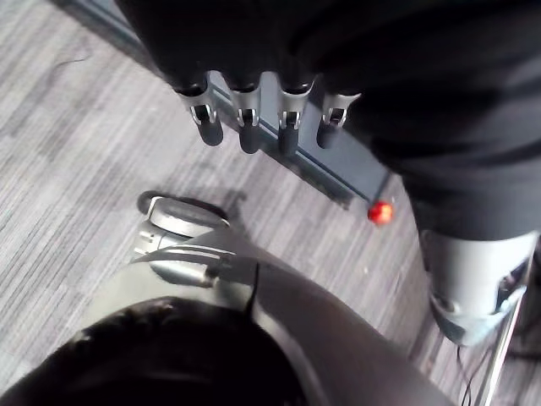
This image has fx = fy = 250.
Tell me the distance from the camera to the grey carpet floor at x=76, y=127.
(a) 485 mm (b) 281 mm (c) 1451 mm (d) 839 mm
-> a
Which is closest to the camera between the spot at x=96, y=144 and the spot at x=421, y=143?
(a) the spot at x=421, y=143 (b) the spot at x=96, y=144
-> a
How distant is the spot at x=438, y=386 from the grey carpet floor at x=76, y=127?
(a) 1132 mm (b) 7113 mm (c) 3854 mm (d) 2088 mm
-> a
what is distance between the spot at x=64, y=381 and the spot at x=421, y=143
(a) 138 mm (b) 255 mm (c) 878 mm (d) 473 mm
-> a
How much is the distance from the spot at x=57, y=211 to the spot at x=353, y=74?
(a) 596 mm (b) 2839 mm (c) 6193 mm (d) 1301 mm
-> a
Where along the depth axis is the spot at x=64, y=381, counting from the camera?
(a) 58 mm (b) 38 mm (c) 137 mm (d) 89 mm
-> d
which of the spot at x=438, y=386 and the spot at x=353, y=74 does the camera see from farther away
(a) the spot at x=438, y=386 (b) the spot at x=353, y=74
-> a
Which is farther away in this picture, the spot at x=204, y=129 or the spot at x=57, y=211?
(a) the spot at x=204, y=129 (b) the spot at x=57, y=211
-> b
